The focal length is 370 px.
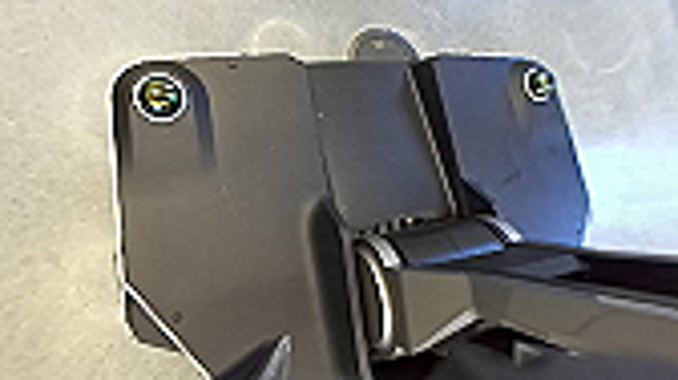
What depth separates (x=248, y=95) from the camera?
43.7 centimetres

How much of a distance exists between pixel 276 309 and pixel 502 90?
1.502 ft

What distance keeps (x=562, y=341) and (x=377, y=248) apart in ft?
0.59

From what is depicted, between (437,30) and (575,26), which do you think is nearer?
(437,30)

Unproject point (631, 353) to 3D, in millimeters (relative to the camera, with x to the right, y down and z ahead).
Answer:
(147, 82, 184)

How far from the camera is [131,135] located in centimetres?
39.0

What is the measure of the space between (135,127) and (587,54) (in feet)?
3.91

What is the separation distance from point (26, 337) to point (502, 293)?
2.378ft

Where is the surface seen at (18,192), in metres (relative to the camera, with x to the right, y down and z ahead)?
(-0.528, 0.004, 0.602)

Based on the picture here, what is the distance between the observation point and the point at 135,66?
403mm

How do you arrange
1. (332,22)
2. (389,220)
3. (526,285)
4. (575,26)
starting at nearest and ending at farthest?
1. (526,285)
2. (389,220)
3. (332,22)
4. (575,26)

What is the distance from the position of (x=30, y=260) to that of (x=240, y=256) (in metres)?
0.45

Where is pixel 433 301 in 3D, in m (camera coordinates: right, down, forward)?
(0.081, 0.095, 0.313)

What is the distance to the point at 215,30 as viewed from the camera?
2.395 ft

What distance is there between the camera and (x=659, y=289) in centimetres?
24.7

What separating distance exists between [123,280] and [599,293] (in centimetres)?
39.8

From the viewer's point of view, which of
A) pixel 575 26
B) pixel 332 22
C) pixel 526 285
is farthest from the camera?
pixel 575 26

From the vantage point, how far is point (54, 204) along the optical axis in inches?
24.29

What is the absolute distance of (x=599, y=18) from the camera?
1084 millimetres

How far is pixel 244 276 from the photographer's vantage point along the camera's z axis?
0.40 metres

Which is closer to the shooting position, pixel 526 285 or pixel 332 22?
pixel 526 285

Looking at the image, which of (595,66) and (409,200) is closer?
(409,200)

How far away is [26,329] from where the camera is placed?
593 millimetres
